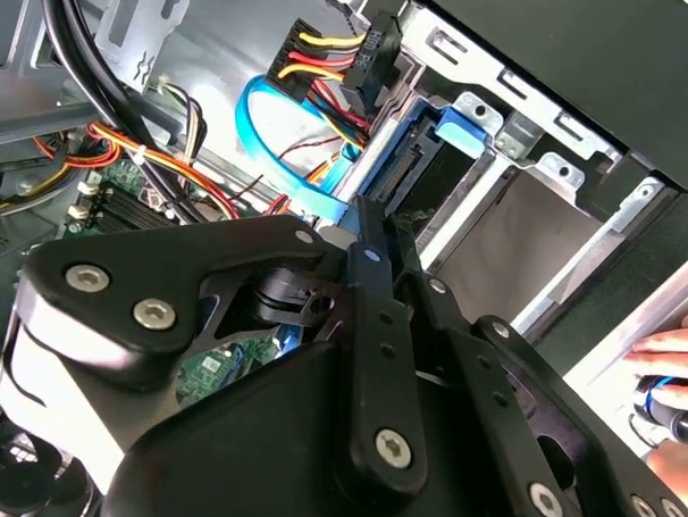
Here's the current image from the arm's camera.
Between point (x=370, y=426) and point (x=598, y=176), which is further from where the shot was taken?
(A) point (x=370, y=426) (B) point (x=598, y=176)
Answer: B
Between point (x=378, y=324) and point (x=491, y=40), which is further from where the shot was taken?
(A) point (x=378, y=324) (B) point (x=491, y=40)
Answer: B
Between point (x=250, y=319) and point (x=267, y=378), which is further from where the shot was taken?
(A) point (x=250, y=319) (B) point (x=267, y=378)
Answer: A
depth of point (x=6, y=453)
(A) 23 cm (B) 65 cm (C) 46 cm (D) 32 cm
Answer: D
Estimate, in the real 3D scene, the distance from point (x=250, y=319) to point (x=491, y=40).
(A) 10 cm (B) 40 cm (C) 25 cm (D) 16 cm
Answer: A
What is the direct line distance between point (x=370, y=426) and point (x=598, y=176)?
(A) 12 cm (B) 23 cm
Answer: A
how far apart point (x=378, y=324) and point (x=6, y=453)
(A) 37 cm (B) 148 cm (C) 74 cm (D) 18 cm
Answer: A
